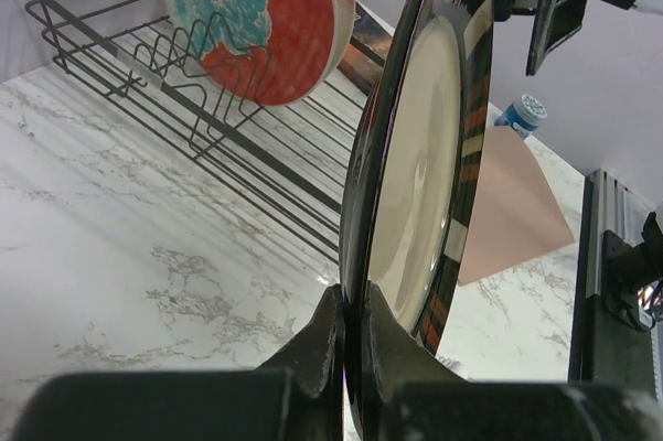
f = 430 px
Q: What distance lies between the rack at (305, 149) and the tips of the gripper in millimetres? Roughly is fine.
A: 434 millimeters
